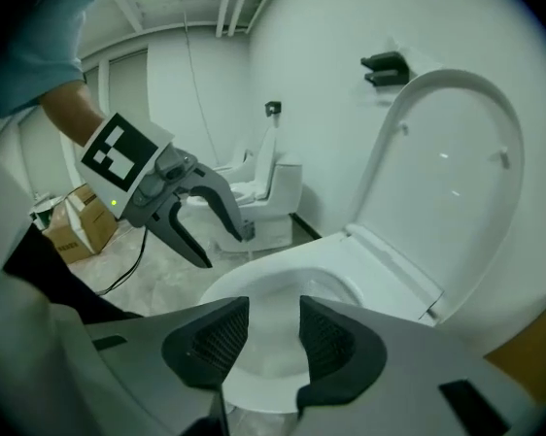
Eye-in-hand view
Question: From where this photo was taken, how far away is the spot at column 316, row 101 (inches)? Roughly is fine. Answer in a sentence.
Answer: From the lens, the spot at column 316, row 101 is about 30 in away.

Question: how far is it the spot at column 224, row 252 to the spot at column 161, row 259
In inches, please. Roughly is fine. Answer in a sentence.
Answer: From the spot at column 224, row 252 to the spot at column 161, row 259 it is 20 in.

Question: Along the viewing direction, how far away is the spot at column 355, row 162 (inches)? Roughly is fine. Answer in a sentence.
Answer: From the viewpoint of this photo, the spot at column 355, row 162 is 25 in away.

